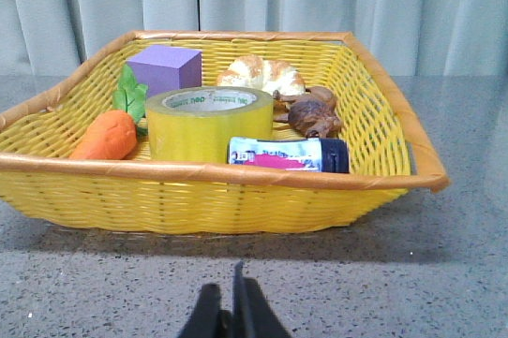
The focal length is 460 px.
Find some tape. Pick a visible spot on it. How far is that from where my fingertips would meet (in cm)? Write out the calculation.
Where the fingertips would meet: pixel (233, 317), depth ≈ 11.7 cm
Tape: pixel (208, 122), depth ≈ 35.2 cm
Ahead = object depth − fingertip depth = 35.2 − 11.7 = 23.5 cm
Right of the fingertips ≈ -1.3 cm
Down from the fingertips ≈ -8.5 cm
Straight-line distance = √(ahead² + right² + down²) = √(23.5² + (-1.3)² + (-8.5)²) = 25.0 cm
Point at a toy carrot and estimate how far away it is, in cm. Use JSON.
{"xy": [106, 136], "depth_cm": 37.9}
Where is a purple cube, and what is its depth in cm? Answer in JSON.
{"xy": [165, 69], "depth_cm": 46.6}
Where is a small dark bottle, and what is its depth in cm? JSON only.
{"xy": [288, 153], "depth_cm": 30.0}
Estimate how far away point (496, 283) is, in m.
0.26
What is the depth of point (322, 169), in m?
0.29
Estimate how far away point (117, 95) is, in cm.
45.5
